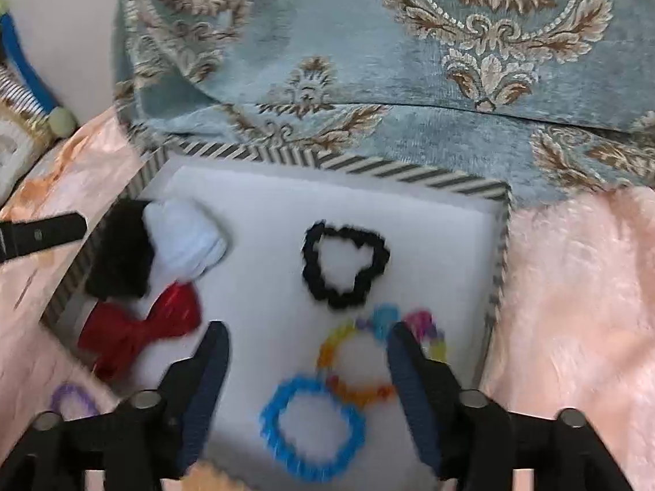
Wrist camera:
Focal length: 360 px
**Question:** In the picture, is the black scrunchie further left or further right than the red bow?
**Answer:** Right

**Question:** Is a gripper opening of 5 inches too small to fit around the black scrunchie? True or false?
**Answer:** False

